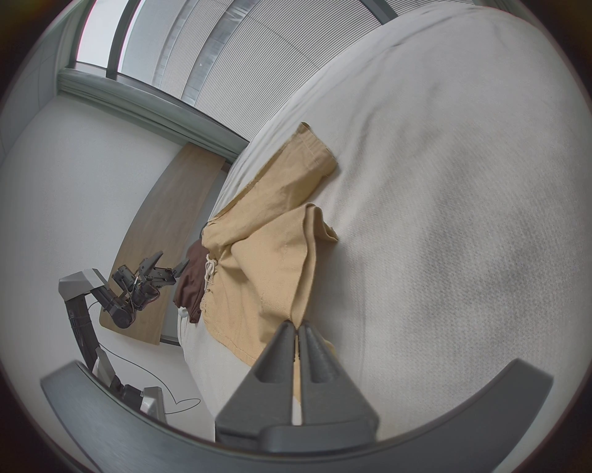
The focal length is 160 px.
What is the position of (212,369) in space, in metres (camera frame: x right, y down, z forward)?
(-0.166, 0.264, 0.240)

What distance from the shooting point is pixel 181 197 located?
3.276 ft

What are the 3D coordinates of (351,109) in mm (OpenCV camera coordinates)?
(92, -210, 210)

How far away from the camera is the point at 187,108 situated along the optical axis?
90.7 cm

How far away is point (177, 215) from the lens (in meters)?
0.95

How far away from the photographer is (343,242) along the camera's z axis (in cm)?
14.1

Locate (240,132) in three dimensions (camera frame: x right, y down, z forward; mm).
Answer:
(-468, -892, 1167)

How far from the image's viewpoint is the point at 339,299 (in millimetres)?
123

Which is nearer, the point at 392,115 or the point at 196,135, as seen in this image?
the point at 392,115

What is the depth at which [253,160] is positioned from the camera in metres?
0.62

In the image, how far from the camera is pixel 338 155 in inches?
7.54

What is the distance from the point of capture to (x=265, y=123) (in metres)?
1.08

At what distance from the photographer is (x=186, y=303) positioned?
0.49 metres

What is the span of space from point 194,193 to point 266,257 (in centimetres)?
124.6

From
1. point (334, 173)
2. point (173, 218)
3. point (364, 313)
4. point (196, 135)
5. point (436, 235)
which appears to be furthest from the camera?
point (196, 135)

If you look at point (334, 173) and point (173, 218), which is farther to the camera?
point (173, 218)

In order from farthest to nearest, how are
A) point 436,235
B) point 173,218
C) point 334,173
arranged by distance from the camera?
1. point 173,218
2. point 334,173
3. point 436,235

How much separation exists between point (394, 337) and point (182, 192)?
1.35 m

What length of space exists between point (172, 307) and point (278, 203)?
1036mm

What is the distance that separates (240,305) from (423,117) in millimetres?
345

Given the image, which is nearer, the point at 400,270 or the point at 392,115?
the point at 400,270

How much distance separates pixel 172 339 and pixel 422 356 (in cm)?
117.5

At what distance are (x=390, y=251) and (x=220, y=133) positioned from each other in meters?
1.51
